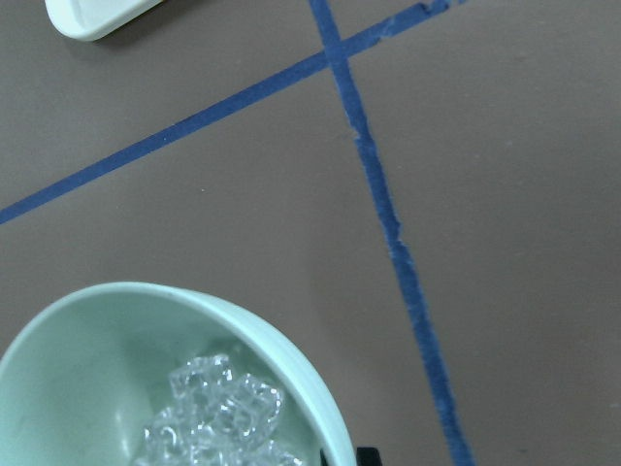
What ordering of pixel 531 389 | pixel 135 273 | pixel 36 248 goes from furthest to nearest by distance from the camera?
1. pixel 36 248
2. pixel 135 273
3. pixel 531 389

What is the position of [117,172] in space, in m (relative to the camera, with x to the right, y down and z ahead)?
(-0.124, -0.038, 0.286)

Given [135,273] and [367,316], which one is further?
[135,273]

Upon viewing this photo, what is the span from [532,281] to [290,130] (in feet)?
0.469

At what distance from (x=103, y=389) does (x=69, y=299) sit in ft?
0.132

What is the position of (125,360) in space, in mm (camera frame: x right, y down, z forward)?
(-76, 53, 184)

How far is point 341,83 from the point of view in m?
0.238

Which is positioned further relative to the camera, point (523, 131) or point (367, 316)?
point (367, 316)

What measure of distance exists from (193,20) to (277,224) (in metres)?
0.135

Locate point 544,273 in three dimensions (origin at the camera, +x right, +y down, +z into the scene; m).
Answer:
(0.106, 0.019, 0.204)

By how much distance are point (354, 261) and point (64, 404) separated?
14.3 cm

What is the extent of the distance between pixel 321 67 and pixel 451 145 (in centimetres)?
8.1

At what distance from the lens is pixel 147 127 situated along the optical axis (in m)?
0.279

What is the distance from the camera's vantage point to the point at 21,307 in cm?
31.2

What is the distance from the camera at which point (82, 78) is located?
0.297m

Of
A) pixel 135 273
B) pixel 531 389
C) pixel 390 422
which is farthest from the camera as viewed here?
pixel 135 273

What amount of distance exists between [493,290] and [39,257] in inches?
11.37

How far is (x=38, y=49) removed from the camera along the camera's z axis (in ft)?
1.022

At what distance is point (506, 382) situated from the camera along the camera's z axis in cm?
20.8

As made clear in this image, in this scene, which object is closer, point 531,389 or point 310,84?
point 531,389

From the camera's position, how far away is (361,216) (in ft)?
0.762

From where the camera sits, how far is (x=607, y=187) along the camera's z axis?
0.196 metres

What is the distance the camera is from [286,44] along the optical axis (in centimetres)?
24.9
